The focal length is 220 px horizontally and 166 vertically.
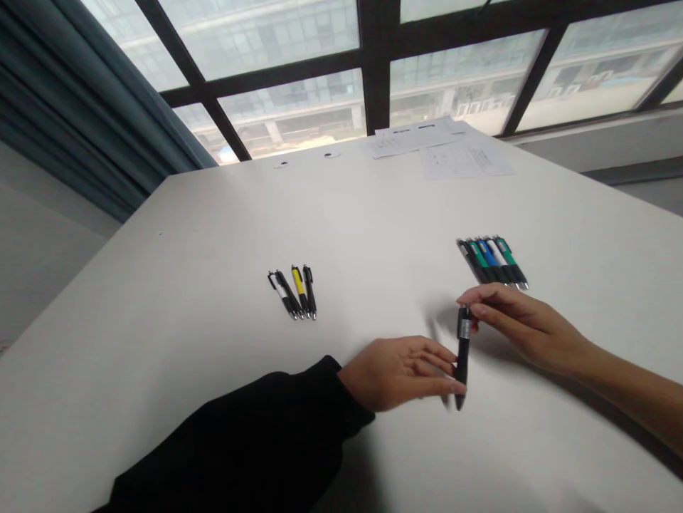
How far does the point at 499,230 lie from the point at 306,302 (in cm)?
45.3

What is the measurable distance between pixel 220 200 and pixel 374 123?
102.5 centimetres

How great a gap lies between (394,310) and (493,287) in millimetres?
141

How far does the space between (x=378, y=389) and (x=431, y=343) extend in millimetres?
87

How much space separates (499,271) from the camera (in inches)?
14.16

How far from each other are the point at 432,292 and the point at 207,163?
1.349 meters

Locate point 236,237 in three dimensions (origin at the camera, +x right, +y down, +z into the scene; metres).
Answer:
(-0.263, -0.065, 0.553)

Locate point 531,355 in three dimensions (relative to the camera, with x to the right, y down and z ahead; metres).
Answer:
(0.180, 0.124, 0.215)

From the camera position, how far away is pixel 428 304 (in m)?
0.340

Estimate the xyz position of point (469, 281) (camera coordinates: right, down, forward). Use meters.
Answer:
(0.211, 0.055, 0.372)

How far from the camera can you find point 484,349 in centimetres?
28.4

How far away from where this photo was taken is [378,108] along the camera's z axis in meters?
1.153

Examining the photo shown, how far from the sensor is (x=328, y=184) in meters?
0.696

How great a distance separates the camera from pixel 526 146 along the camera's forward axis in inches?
52.69

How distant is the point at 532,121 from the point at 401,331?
7.194 feet

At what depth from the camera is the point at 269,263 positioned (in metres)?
0.450

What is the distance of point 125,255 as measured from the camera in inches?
20.43

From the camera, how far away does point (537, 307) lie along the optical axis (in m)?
0.224
